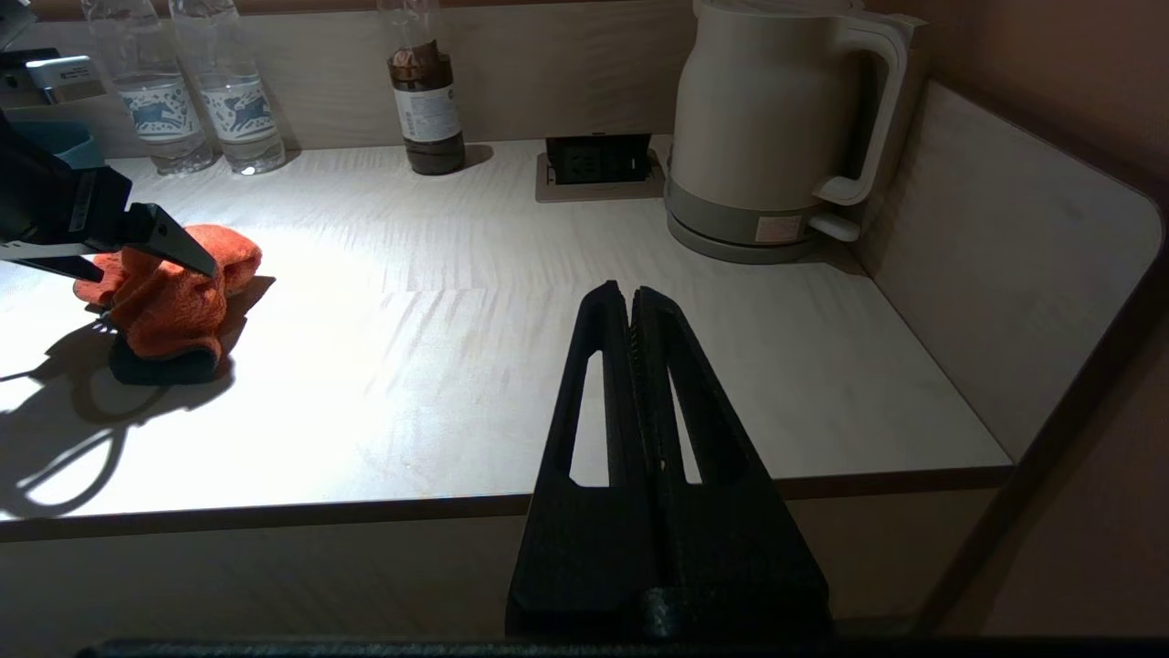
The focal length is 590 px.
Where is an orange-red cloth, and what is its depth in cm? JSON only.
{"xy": [164, 300], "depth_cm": 39.7}
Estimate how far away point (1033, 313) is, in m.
0.312
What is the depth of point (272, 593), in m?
0.357
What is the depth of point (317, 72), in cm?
66.9
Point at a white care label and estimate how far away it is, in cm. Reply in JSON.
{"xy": [427, 112], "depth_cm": 61.1}
